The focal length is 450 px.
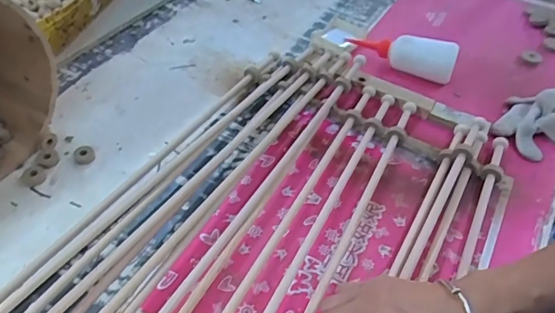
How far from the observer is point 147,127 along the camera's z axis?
2.048 ft

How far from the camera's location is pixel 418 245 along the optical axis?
0.509 metres

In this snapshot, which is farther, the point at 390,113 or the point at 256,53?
the point at 256,53

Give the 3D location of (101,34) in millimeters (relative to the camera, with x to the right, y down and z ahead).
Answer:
(-296, -205, 758)

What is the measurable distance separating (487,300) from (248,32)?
1.929ft

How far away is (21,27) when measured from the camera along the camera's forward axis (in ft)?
1.695

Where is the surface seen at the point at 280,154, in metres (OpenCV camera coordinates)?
(0.005, -0.003, 0.604)

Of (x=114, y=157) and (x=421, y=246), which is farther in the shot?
(x=114, y=157)

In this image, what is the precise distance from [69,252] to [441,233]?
0.413m

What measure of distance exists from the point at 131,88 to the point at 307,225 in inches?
13.41

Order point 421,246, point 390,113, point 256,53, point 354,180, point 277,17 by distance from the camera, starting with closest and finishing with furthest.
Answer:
point 421,246, point 354,180, point 390,113, point 256,53, point 277,17

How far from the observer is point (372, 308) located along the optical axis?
370 mm

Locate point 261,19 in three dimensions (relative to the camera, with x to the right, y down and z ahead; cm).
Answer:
(-2.9, -25.0, 82.1)

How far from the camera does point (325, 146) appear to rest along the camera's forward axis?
2.005 ft

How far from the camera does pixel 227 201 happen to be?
53.8 centimetres

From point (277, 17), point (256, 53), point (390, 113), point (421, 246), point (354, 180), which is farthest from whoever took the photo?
point (277, 17)

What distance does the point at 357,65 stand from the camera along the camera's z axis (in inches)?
27.03

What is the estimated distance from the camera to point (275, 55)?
72.5 centimetres

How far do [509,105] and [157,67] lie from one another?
544 millimetres

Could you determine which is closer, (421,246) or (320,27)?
(421,246)

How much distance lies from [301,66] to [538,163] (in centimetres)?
35.8

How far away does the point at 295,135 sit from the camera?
62.5cm

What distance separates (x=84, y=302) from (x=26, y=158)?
0.723 ft
